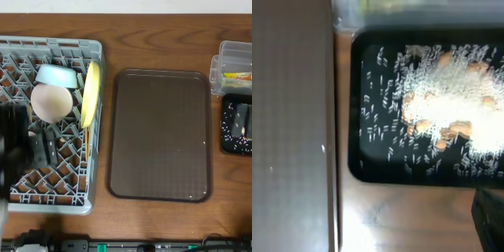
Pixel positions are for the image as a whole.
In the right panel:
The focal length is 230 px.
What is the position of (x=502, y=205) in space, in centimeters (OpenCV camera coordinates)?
(4.2, 2.7, 8.1)

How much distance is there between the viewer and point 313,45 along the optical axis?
30.7cm

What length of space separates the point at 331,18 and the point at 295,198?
0.822 feet

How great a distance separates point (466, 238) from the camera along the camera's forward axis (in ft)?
1.00

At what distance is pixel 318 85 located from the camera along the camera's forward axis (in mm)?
306

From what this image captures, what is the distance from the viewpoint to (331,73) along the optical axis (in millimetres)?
304

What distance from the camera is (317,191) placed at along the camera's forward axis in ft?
0.99

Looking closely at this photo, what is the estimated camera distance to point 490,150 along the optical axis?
303 millimetres

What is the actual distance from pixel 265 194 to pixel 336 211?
0.10m

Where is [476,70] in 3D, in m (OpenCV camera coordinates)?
(0.125, -0.072, 0.304)

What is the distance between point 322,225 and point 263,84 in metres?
0.21

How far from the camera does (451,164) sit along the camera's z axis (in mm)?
303

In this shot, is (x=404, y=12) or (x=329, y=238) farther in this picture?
(x=329, y=238)

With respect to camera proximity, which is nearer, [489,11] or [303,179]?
[489,11]

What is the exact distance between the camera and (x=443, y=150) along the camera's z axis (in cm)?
30.3

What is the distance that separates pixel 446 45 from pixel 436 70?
3.6 centimetres
